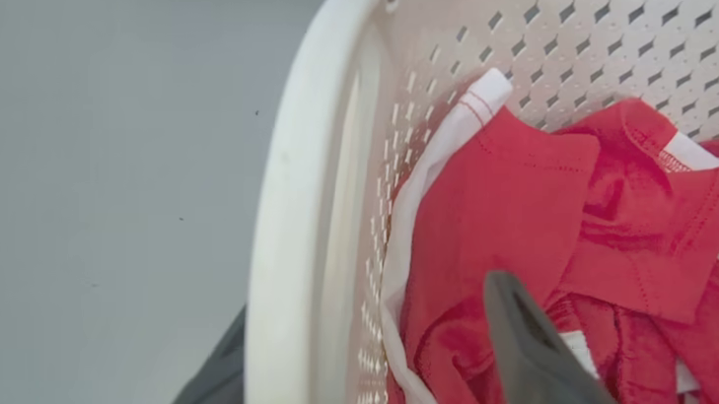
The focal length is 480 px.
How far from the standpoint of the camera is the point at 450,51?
0.582 ft

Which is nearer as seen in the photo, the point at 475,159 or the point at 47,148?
the point at 475,159

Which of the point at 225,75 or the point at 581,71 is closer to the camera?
the point at 581,71

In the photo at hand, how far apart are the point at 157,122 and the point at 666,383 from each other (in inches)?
10.94

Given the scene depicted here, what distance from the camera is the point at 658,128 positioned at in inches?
8.80

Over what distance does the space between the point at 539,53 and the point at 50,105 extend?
25.0 cm

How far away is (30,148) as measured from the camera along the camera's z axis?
0.267 m

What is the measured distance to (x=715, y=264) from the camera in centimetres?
21.2

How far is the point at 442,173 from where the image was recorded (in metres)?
0.205

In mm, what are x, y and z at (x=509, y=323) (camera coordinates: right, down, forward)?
(28, 22, 86)

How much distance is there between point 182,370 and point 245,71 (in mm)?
160

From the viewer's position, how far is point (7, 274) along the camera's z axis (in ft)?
0.805

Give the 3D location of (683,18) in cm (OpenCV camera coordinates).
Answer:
(12.3, -7.0, 17.9)

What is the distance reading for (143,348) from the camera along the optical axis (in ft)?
0.761

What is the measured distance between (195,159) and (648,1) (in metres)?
0.216

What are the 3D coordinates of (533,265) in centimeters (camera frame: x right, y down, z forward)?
(7.0, 2.5, 18.6)

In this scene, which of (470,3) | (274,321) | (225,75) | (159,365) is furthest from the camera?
(225,75)

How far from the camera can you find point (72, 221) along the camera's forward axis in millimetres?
253

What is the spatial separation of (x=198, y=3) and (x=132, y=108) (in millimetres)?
73

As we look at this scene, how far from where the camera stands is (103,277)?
0.244 meters

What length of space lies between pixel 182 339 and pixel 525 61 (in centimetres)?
19.8

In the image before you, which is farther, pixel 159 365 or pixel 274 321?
pixel 159 365

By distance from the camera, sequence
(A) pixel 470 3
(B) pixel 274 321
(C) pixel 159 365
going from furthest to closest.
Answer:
1. (C) pixel 159 365
2. (A) pixel 470 3
3. (B) pixel 274 321
